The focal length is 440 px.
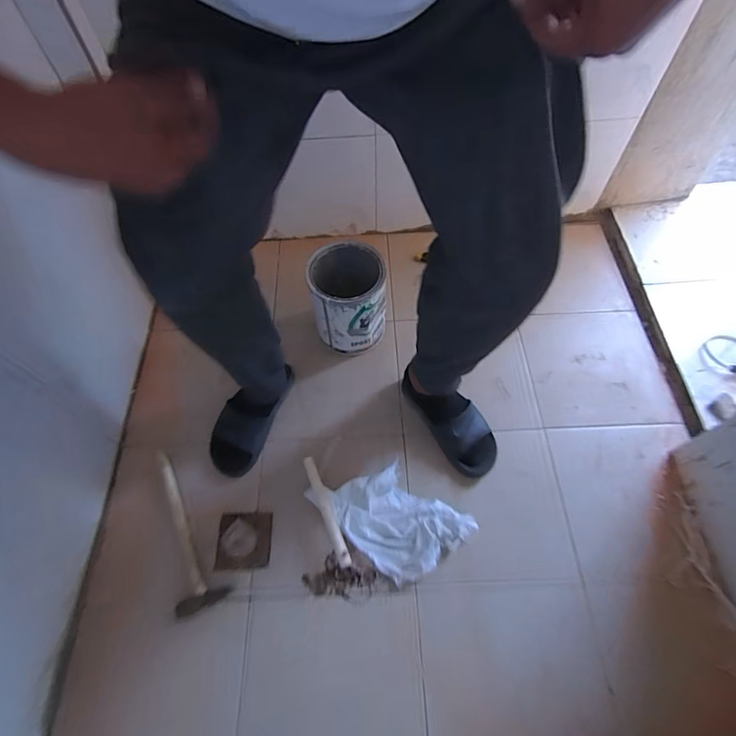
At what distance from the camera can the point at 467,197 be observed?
1.478ft

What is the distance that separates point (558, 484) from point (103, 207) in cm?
105.1

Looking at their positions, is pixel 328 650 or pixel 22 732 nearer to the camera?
pixel 22 732

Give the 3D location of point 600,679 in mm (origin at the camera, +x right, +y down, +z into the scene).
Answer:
(389, 522, 730)

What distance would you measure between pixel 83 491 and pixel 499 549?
787mm

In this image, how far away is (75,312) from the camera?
2.554 feet

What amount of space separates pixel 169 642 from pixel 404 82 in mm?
927

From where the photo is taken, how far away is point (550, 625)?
78.2 centimetres

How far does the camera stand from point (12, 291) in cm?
64.1

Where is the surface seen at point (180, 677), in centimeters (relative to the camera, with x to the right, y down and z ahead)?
(-32.4, 53.4, 75.2)

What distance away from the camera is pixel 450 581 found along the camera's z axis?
32.45 inches

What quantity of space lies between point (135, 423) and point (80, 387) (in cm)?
18.4

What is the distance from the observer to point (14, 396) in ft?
2.154

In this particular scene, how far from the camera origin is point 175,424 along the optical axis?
0.945 m

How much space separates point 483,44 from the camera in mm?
384

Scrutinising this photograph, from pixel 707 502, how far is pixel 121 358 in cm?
117.8

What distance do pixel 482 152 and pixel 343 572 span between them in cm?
73.2

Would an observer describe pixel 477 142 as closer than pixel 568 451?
Yes

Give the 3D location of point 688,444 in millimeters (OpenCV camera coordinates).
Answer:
(643, 154, 873)

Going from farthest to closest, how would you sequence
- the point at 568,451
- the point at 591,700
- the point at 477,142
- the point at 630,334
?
the point at 630,334, the point at 568,451, the point at 591,700, the point at 477,142

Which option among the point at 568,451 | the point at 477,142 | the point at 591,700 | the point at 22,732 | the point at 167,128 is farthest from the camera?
the point at 568,451

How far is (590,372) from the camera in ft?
3.327

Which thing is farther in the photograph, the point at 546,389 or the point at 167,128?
the point at 546,389
